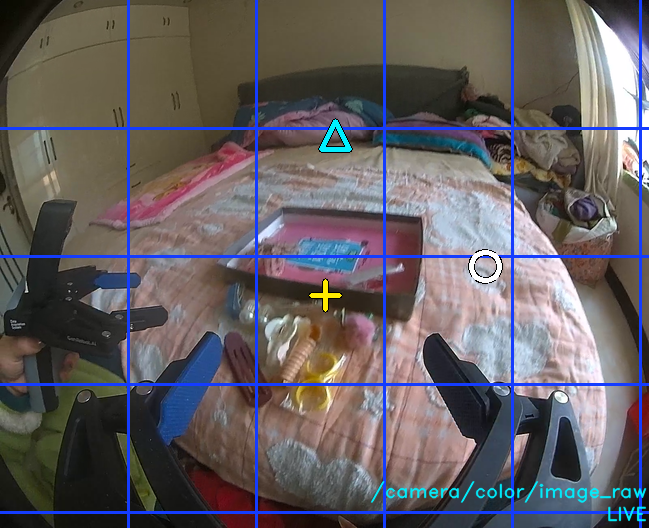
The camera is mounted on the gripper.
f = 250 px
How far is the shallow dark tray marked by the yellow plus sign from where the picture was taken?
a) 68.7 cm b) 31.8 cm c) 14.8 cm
b
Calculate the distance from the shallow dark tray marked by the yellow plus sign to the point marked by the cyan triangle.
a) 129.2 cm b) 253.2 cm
a
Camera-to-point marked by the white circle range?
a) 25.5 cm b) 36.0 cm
b
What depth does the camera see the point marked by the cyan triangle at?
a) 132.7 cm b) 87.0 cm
a
